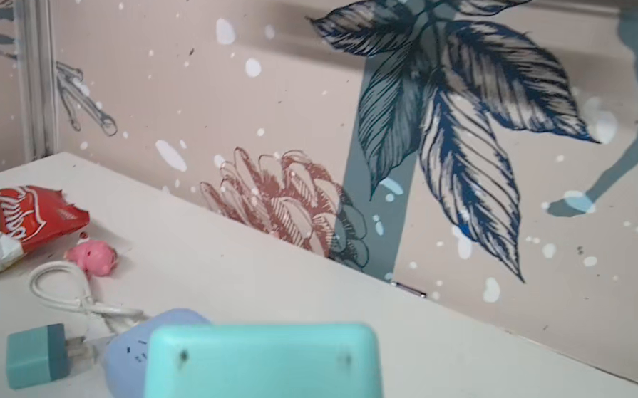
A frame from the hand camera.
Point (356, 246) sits 65.2cm from the camera.
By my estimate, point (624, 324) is 55.9cm from the camera.
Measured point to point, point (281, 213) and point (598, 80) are 39.5cm apart.
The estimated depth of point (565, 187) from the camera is 54.1cm.
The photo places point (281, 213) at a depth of 68.3cm.
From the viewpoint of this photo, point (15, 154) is 78.6cm away.
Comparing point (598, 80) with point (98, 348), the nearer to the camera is point (98, 348).
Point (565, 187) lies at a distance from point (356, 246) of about 24.8cm.
